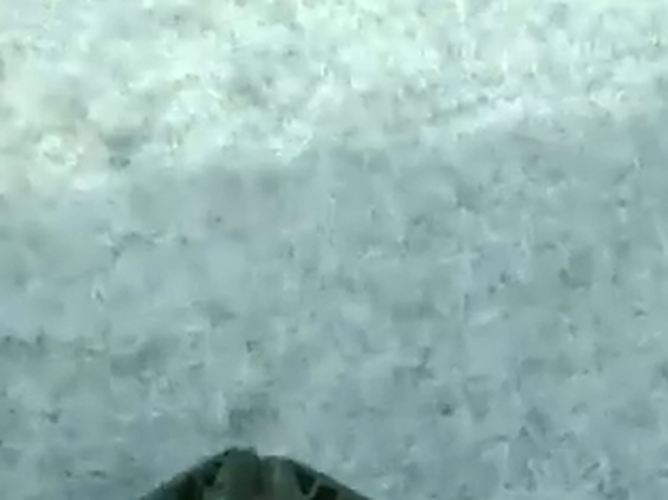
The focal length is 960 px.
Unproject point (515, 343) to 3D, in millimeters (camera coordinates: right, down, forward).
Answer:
(32, 16, 167)

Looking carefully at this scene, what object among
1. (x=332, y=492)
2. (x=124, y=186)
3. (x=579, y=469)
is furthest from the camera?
(x=124, y=186)

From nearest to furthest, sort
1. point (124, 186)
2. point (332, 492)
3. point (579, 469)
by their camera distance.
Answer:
point (332, 492)
point (579, 469)
point (124, 186)

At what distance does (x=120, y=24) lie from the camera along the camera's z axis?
200mm

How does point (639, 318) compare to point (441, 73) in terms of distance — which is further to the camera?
point (441, 73)

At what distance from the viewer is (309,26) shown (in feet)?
0.656

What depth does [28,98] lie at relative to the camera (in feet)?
0.628

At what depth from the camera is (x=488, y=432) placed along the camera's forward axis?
0.161 metres

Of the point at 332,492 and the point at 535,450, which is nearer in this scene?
the point at 332,492

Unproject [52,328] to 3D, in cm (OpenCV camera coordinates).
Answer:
(-5.0, 1.4, 16.9)

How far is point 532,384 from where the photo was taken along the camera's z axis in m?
0.164

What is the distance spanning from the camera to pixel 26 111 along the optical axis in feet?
0.624

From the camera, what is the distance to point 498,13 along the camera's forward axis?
20.1 centimetres

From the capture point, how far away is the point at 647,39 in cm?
19.8

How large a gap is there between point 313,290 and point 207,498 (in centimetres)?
6.2

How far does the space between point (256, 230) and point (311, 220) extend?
1.0cm

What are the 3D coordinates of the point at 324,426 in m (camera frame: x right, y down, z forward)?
(-0.002, 0.030, 0.161)

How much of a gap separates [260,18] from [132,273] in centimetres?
6.2

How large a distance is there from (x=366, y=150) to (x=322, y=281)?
30 mm

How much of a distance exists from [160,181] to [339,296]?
0.137ft

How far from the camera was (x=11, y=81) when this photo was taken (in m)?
0.193

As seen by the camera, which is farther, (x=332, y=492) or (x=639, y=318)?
(x=639, y=318)

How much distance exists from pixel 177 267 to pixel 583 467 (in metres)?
0.079
